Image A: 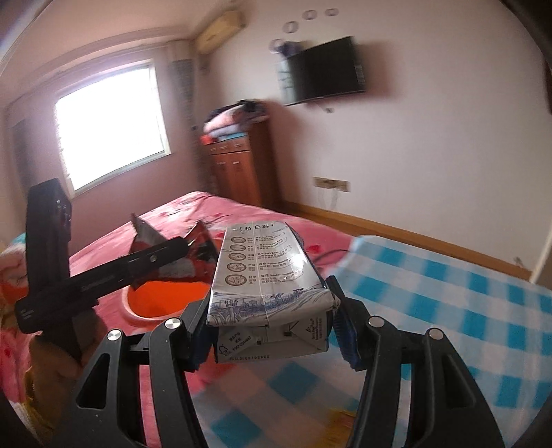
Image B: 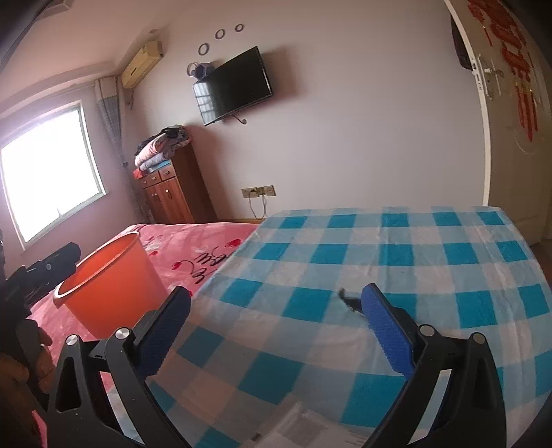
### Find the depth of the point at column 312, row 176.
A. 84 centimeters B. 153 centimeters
B.

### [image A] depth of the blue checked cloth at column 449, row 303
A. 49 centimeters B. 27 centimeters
B.

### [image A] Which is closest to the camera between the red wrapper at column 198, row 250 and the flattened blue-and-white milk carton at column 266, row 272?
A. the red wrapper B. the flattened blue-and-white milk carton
B.

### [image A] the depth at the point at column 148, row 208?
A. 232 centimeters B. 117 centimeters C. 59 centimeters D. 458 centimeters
A.

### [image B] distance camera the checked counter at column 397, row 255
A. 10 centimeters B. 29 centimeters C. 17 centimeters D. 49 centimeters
B.

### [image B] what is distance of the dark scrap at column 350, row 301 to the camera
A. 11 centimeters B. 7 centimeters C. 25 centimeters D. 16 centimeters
C.

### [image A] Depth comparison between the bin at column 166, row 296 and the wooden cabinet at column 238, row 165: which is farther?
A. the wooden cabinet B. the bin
A.

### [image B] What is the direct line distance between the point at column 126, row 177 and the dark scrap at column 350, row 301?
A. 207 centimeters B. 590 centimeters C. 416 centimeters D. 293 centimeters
D.

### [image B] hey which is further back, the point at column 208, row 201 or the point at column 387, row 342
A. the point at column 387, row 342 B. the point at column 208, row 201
B.

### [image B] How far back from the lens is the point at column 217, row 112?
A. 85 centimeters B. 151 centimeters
B.

